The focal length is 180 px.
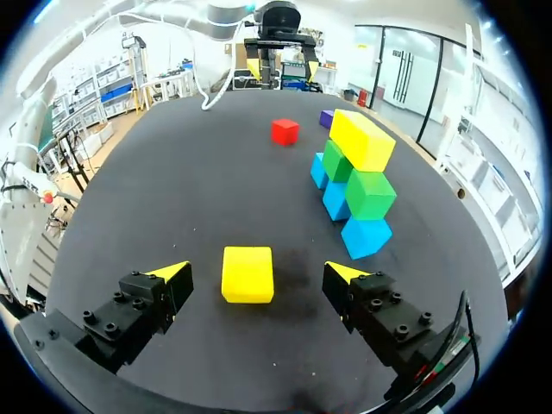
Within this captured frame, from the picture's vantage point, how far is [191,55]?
2.66 metres

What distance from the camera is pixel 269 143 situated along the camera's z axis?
0.26 m

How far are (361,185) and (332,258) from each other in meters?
0.06

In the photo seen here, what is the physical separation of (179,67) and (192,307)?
9.924 ft

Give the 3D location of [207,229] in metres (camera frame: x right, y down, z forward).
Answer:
(-0.050, 0.026, 0.154)

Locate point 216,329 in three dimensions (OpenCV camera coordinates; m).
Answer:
(-0.032, 0.086, 0.097)

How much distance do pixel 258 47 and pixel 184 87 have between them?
2625 millimetres

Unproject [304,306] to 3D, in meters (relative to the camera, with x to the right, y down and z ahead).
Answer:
(0.028, 0.075, 0.111)

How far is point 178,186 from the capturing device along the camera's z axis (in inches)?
7.55

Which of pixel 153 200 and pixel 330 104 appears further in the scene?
pixel 330 104

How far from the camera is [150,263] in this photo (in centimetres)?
12.5

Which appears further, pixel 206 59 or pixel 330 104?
pixel 206 59

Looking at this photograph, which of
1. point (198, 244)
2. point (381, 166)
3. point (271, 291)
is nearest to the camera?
point (271, 291)

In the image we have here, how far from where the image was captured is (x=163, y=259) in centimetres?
13.0

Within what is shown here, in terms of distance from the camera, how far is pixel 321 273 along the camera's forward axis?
129 millimetres

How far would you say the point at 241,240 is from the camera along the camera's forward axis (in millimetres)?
149

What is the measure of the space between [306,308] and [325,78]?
5.16m

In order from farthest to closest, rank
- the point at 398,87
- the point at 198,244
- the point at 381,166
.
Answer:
the point at 398,87, the point at 198,244, the point at 381,166

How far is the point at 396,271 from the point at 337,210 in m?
0.08

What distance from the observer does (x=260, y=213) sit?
0.558 feet

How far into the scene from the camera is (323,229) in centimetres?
15.9

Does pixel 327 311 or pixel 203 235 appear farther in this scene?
pixel 203 235

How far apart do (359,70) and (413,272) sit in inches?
208.80
